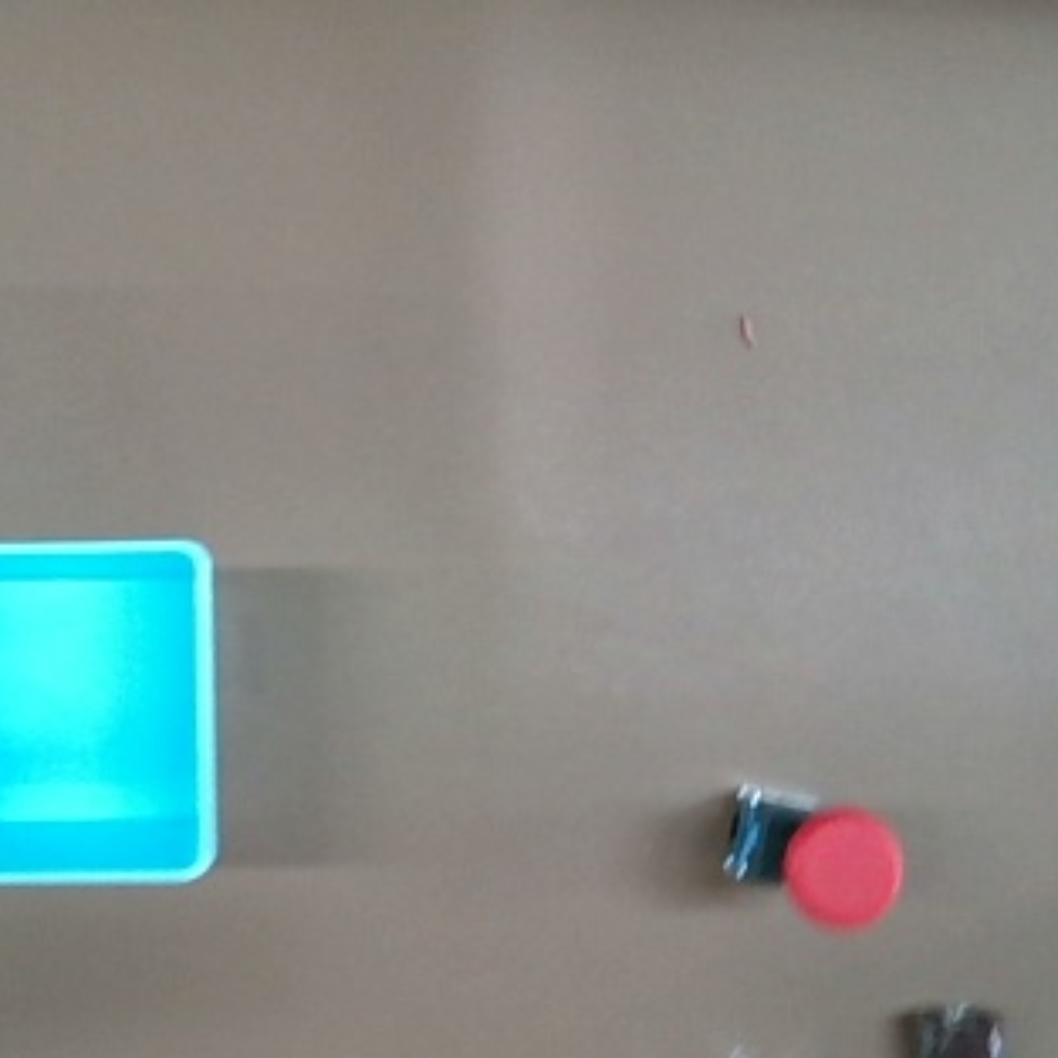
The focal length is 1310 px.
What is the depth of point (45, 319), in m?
0.487
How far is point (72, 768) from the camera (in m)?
0.486
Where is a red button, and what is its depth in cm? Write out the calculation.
Pixel: (843, 863)
Endpoints: (845, 809), (845, 927)
Size in pixels = 927 − 809 = 118 px
Actual size ≈ 3.8 cm
Depth = focal length × actual size ÷ size in pixels = 1310 × 3.8 ÷ 118 = 42.2 cm
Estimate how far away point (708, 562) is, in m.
0.495
